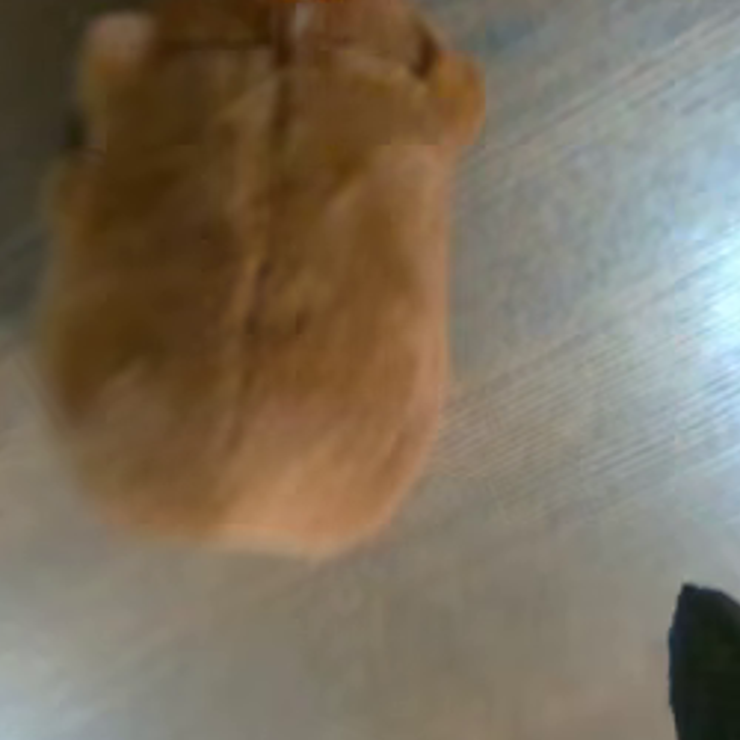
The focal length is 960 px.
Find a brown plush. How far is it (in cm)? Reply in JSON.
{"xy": [253, 190], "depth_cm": 15.1}
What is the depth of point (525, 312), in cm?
23.9
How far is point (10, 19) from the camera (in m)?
0.21
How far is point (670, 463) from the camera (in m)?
0.26
